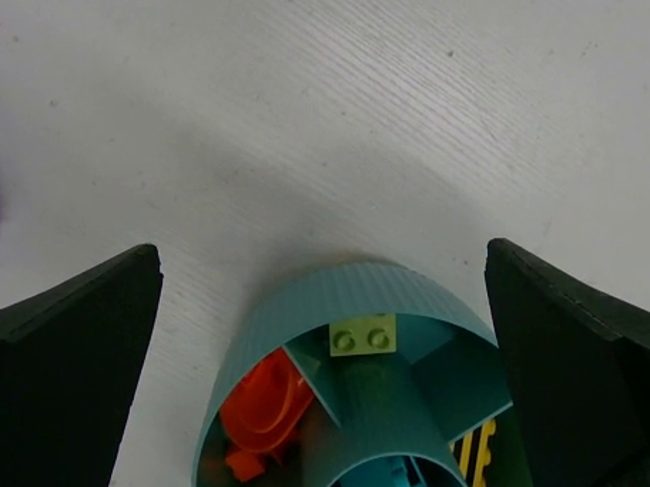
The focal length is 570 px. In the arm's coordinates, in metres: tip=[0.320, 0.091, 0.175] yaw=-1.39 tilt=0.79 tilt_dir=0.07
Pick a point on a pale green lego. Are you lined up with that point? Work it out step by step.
Pale green lego: pixel (362, 335)
Where the gripper would land, going straight down: (302, 193)
Gap right in the picture ≈ 0.025 m
Gap up in the picture ≈ -0.063 m
Picture right, in the arm's axes = (cos(yaw), sin(yaw)) = (cos(-1.39), sin(-1.39)) = (0.180, -0.984)
Picture up, in the arm's axes = (-sin(yaw), cos(yaw)) = (0.984, 0.180)
Move = gap right * picture right + gap up * picture up = 0.025 * (0.180, -0.984) + (-0.063) * (0.984, 0.180) = (-0.057, -0.036) m
Target = tip + move = (0.320, 0.091) + (-0.057, -0.036) = (0.263, 0.055) m
Length of the move = sqrt((-0.057)^2 + (-0.036)^2) = 0.067 m
Lined up (within 0.02 m)? 0.067 >= 0.02, so no
